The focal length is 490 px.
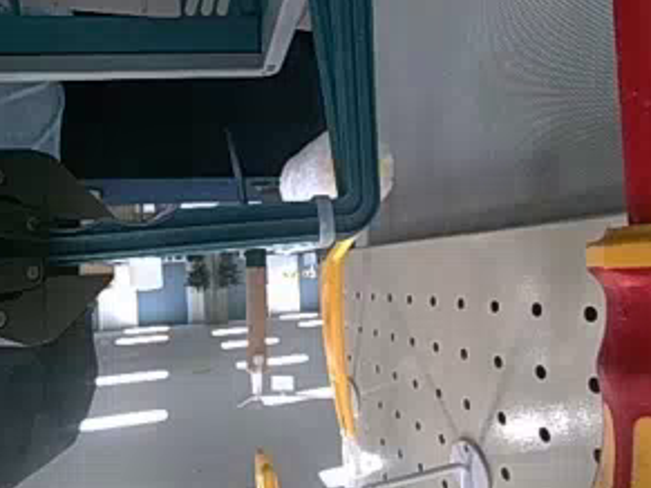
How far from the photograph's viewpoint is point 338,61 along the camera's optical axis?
0.159 m

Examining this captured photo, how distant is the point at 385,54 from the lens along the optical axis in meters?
0.434

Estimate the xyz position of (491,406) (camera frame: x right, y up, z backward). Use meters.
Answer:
(0.088, -0.086, -0.257)

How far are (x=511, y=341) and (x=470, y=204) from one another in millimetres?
110

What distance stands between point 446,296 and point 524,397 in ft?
0.251

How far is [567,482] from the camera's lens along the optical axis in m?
0.211

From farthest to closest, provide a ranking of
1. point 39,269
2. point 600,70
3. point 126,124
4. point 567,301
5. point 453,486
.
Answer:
point 126,124 → point 453,486 → point 600,70 → point 567,301 → point 39,269

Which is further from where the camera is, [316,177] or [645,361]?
[316,177]

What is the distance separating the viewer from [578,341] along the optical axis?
0.672 ft

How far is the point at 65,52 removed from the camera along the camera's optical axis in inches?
9.41

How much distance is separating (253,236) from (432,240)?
6.99 inches

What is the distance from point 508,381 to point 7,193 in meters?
0.228

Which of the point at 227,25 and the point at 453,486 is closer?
the point at 227,25

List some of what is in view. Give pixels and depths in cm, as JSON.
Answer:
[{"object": "handle", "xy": [354, 92], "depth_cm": 16.0}, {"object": "crate", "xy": [81, 36], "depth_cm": 24.2}]

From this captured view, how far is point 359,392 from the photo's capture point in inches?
16.61

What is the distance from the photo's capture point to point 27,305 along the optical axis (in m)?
0.118

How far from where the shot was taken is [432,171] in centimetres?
36.9

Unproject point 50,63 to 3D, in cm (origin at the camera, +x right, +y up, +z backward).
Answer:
(-13.6, 8.9, -23.6)
